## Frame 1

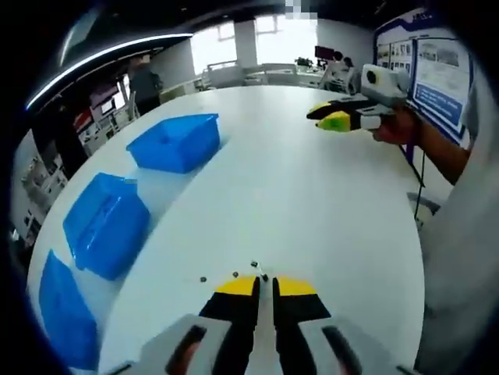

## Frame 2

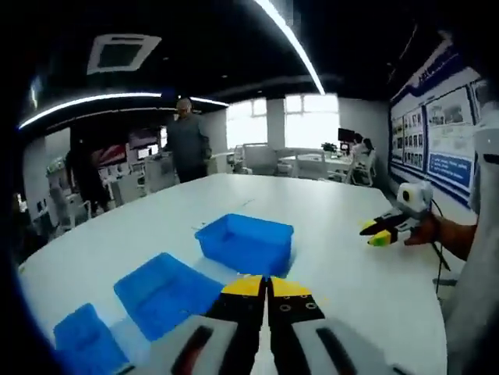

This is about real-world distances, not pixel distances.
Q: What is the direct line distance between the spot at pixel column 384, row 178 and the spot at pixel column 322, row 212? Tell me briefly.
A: 415.1cm or so.
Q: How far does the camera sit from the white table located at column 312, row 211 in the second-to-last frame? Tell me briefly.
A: 16.9cm from the camera.
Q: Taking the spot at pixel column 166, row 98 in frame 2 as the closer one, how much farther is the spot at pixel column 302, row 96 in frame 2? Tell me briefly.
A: by 70.9cm
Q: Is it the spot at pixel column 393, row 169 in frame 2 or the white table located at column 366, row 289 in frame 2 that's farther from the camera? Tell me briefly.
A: the spot at pixel column 393, row 169 in frame 2
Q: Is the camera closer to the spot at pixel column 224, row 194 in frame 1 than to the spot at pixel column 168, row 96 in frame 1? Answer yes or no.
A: yes
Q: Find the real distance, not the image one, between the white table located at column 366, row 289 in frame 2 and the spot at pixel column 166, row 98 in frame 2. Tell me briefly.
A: About 499.0cm, straight-line.
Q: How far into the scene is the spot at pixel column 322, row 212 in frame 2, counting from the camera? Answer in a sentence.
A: The camera is 52.3cm from the spot at pixel column 322, row 212 in frame 2.
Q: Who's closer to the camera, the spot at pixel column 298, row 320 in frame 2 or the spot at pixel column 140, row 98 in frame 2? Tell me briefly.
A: It's the spot at pixel column 298, row 320 in frame 2.
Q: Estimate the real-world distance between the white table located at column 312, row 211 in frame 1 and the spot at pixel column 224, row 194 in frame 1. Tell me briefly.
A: Around 10.4cm.
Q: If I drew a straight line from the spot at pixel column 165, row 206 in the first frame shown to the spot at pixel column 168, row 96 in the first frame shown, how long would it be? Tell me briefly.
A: It comes to 425.5cm.
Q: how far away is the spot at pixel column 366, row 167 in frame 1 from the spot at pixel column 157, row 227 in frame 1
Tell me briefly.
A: About 30.7cm.
